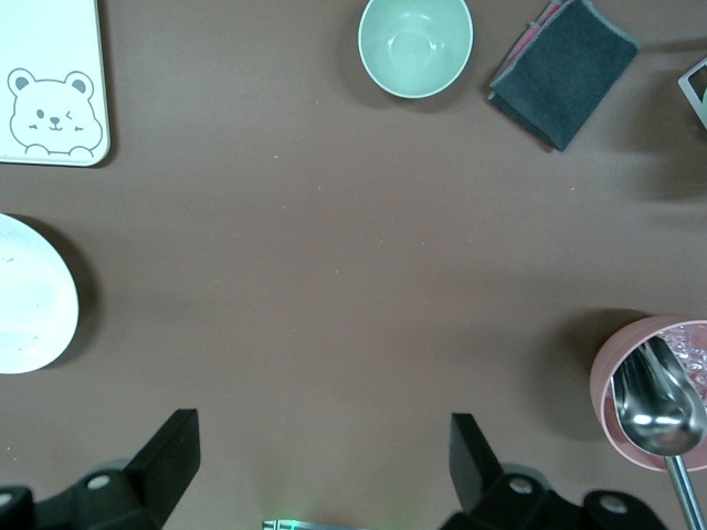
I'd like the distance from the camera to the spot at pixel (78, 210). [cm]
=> 55.5 cm
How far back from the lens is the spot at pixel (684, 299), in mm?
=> 559 mm
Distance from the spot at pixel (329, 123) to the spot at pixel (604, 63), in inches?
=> 12.7 in
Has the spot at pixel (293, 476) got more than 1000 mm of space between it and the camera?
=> nope
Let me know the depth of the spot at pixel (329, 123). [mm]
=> 521 mm
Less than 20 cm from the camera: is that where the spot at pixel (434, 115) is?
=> nope
